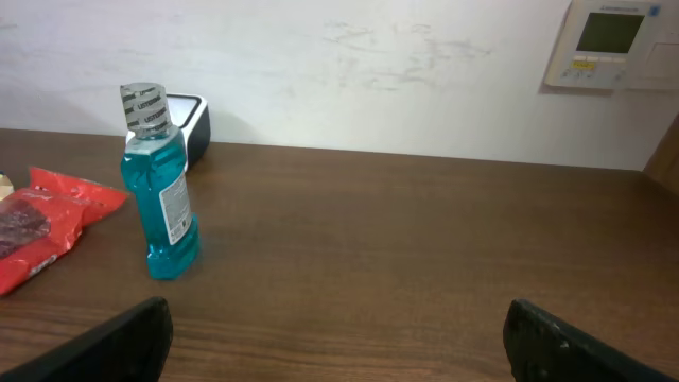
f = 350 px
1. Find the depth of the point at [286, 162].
It's roughly 57.4 centimetres from the lens.
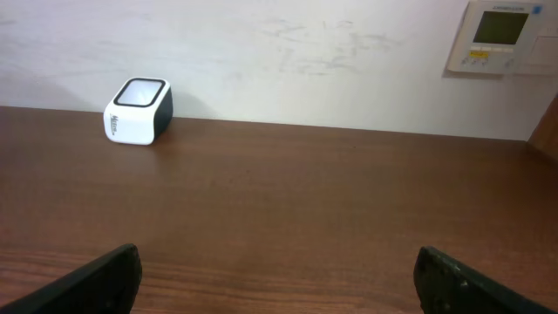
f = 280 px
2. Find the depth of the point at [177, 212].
It's roughly 36.2 centimetres from the lens.
